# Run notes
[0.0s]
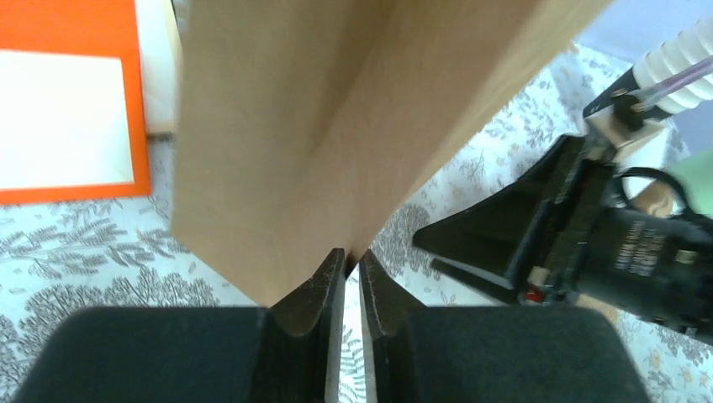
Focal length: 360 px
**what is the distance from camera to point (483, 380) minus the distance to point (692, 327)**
-14.7 cm

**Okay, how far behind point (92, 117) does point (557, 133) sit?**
25.2 cm

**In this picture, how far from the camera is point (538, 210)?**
20.8 cm

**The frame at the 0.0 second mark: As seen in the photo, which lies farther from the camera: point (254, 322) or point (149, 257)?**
point (149, 257)

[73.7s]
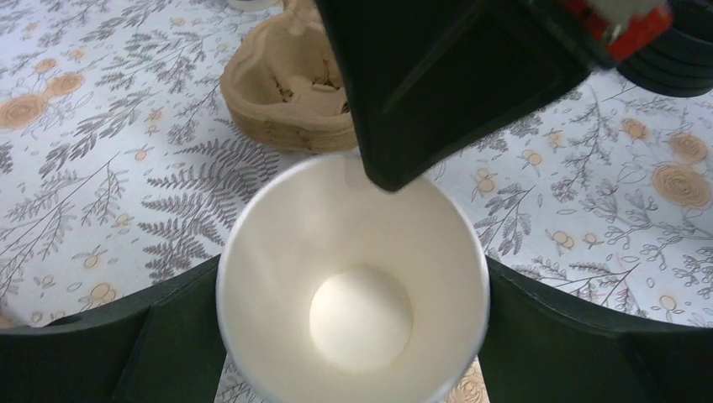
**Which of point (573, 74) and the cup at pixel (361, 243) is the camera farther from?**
the cup at pixel (361, 243)

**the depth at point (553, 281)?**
22.8 cm

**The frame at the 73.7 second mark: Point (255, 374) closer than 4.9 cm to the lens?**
no

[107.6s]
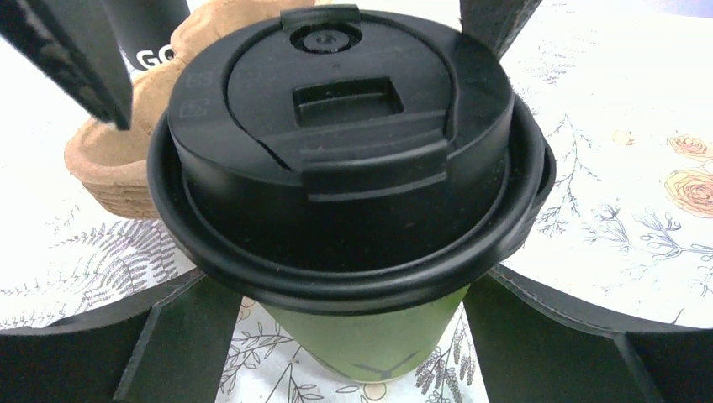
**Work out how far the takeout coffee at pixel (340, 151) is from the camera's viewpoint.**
6.1 cm

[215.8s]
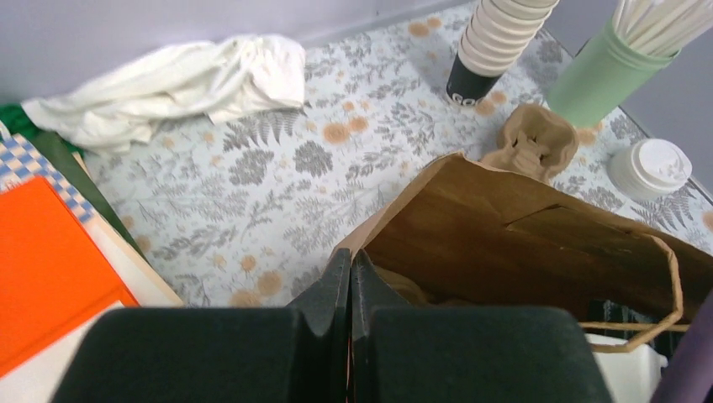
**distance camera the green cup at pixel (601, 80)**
54.7 cm

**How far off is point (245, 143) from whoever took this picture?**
54.6 cm

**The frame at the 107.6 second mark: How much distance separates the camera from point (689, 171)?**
20.9 cm

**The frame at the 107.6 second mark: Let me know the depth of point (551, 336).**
7.8 cm

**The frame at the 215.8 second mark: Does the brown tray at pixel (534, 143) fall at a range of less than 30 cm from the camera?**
no

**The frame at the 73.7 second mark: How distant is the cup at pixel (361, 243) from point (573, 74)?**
10.0 cm

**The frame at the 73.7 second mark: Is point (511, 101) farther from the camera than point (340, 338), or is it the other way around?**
point (340, 338)

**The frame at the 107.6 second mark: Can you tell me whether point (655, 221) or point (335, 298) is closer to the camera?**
point (335, 298)

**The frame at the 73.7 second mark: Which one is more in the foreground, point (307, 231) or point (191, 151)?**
point (307, 231)

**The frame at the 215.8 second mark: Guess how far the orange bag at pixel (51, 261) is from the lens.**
39.5 cm

